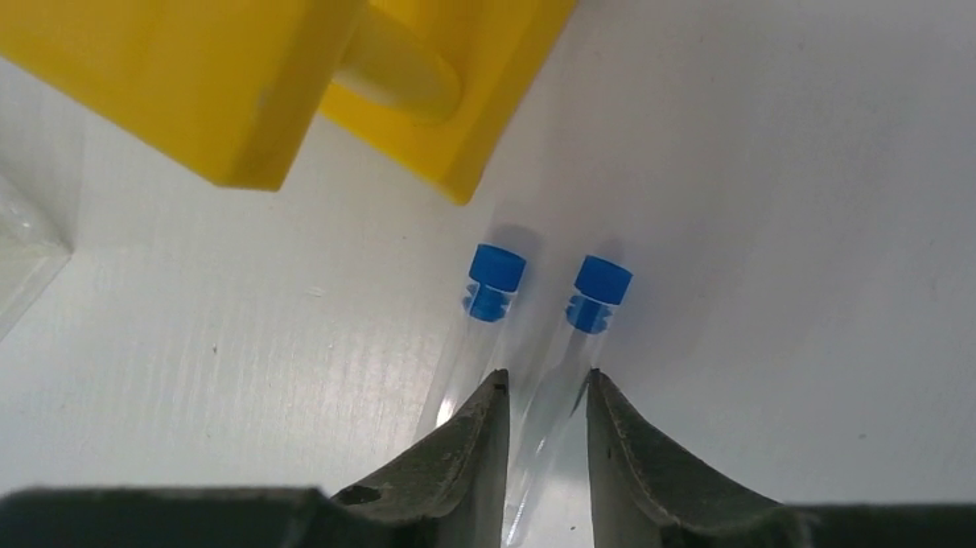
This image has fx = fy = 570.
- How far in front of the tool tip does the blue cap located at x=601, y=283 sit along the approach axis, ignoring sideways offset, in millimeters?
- About 15 millimeters.
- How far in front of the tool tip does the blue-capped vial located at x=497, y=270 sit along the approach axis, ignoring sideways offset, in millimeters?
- About 17 millimeters.
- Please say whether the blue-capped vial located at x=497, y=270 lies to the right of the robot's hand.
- nope
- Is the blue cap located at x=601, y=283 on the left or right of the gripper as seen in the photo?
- The answer is right.
